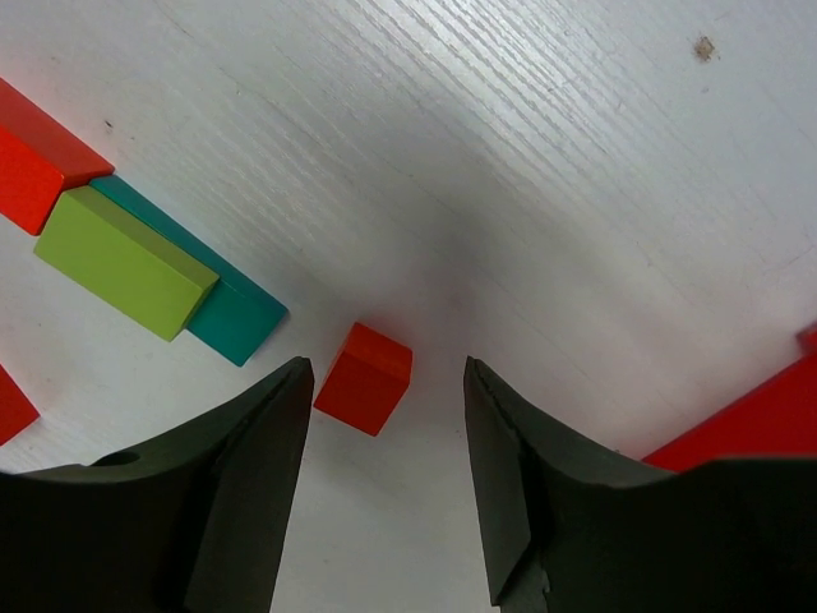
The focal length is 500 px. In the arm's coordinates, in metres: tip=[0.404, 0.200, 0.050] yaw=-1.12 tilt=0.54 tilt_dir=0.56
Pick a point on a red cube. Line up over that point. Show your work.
Red cube: pixel (367, 382)
Spot straight below the gripper: (398, 322)
Gap right in the picture ≈ -0.008 m
Gap up in the picture ≈ -0.013 m
Picture right, in the arm's axes = (cos(yaw), sin(yaw)) = (cos(-1.12), sin(-1.12)) = (0.436, -0.900)
Picture up, in the arm's axes = (-sin(yaw), cos(yaw)) = (0.900, 0.436)
Move = gap right × picture right + gap up × picture up = -0.008 × (0.436, -0.900) + (-0.013) × (0.900, 0.436) = (-0.015, 0.002) m
New position = tip + move = (0.404, 0.200) + (-0.015, 0.002) = (0.389, 0.202) m
Distance to move = √((-0.015)² + 0.002²) = 0.015 m
Already lined up (within 0.02 m)? 0.015 < 0.02, so yes
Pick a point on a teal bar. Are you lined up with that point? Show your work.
Teal bar: pixel (236, 318)
Spot straight below the gripper: (398, 322)
Gap right in the picture ≈ -0.056 m
Gap up in the picture ≈ 0.005 m
Picture right, in the arm's axes = (cos(yaw), sin(yaw)) = (cos(-1.12), sin(-1.12)) = (0.436, -0.900)
Picture up, in the arm's axes = (-sin(yaw), cos(yaw)) = (0.900, 0.436)
Move = gap right × picture right + gap up × picture up = -0.056 × (0.436, -0.900) + 0.005 × (0.900, 0.436) = (-0.020, 0.053) m
New position = tip + move = (0.404, 0.200) + (-0.020, 0.053) = (0.384, 0.253) m
Distance to move = √((-0.020)² + 0.053²) = 0.057 m
Lined up (within 0.02 m)? 0.057 ≥ 0.02, so no
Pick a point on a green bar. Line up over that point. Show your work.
Green bar: pixel (92, 239)
Spot straight below the gripper: (398, 322)
Gap right in the picture ≈ -0.093 m
Gap up in the picture ≈ 0.035 m
Picture right, in the arm's axes = (cos(yaw), sin(yaw)) = (cos(-1.12), sin(-1.12)) = (0.436, -0.900)
Picture up, in the arm's axes = (-sin(yaw), cos(yaw)) = (0.900, 0.436)
Move = gap right × picture right + gap up × picture up = -0.093 × (0.436, -0.900) + 0.035 × (0.900, 0.436) = (-0.009, 0.099) m
New position = tip + move = (0.404, 0.200) + (-0.009, 0.099) = (0.395, 0.299) m
Distance to move = √((-0.009)² + 0.099²) = 0.099 m
Already lined up (within 0.02 m)? 0.099 ≥ 0.02, so no
